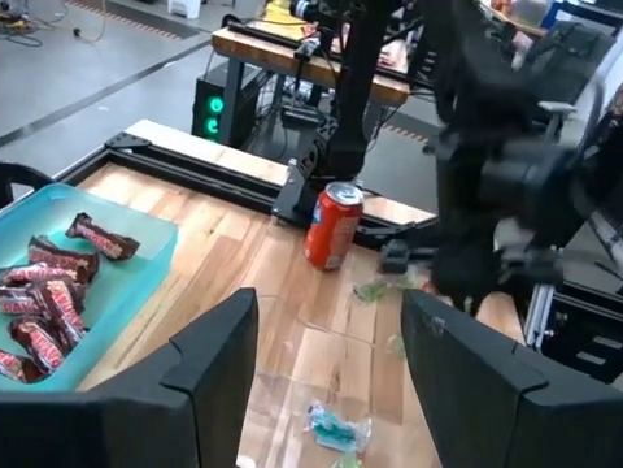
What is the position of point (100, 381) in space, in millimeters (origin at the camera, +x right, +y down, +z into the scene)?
(-215, 150, 417)

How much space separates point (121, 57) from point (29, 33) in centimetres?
80.5

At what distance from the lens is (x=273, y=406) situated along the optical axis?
0.446 m

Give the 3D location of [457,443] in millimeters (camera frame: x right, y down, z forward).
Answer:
(27, 39, 79)

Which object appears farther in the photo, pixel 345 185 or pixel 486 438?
pixel 345 185

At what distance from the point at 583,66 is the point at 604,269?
138.4 cm

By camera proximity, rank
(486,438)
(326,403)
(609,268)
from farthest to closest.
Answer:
1. (609,268)
2. (326,403)
3. (486,438)

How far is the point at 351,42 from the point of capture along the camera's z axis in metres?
0.568

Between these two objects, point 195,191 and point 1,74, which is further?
point 1,74

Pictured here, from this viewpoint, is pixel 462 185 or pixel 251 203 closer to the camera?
pixel 462 185

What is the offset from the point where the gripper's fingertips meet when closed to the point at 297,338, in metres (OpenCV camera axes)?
(-0.024, 0.111, 0.417)

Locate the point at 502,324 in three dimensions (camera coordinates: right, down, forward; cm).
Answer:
(29.1, 13.8, 64.8)

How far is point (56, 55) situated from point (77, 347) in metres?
3.698

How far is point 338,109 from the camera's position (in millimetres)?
608

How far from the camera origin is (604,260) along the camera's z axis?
2.810 metres

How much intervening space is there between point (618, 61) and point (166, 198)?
3941 mm

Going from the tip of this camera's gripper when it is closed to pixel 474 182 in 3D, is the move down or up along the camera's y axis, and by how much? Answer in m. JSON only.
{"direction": "up", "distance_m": 0.068}

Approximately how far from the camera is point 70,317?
419 millimetres

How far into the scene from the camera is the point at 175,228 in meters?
0.528

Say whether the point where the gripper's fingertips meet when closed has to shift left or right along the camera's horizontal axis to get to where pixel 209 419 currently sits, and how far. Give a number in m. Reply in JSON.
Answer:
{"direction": "left", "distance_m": 0.022}

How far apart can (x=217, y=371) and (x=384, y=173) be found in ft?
9.910

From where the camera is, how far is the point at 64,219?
0.549 m

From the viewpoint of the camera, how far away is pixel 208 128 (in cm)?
221.4

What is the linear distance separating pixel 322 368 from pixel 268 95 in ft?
8.175

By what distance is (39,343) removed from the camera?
39.7 cm

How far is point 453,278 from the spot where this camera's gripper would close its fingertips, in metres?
0.325

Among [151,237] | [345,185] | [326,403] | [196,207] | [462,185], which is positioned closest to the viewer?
[462,185]
